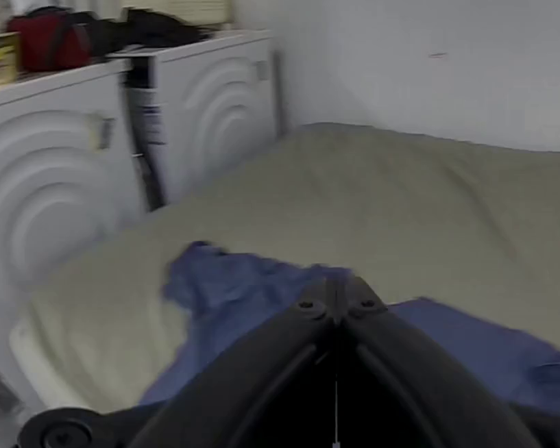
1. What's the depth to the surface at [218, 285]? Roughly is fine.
approx. 65 cm
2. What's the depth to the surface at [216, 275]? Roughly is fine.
approx. 67 cm
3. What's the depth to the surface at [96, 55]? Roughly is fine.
approx. 80 cm
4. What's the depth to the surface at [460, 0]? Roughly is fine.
approx. 98 cm
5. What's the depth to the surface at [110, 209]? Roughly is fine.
approx. 92 cm
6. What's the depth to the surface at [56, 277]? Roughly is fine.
approx. 70 cm
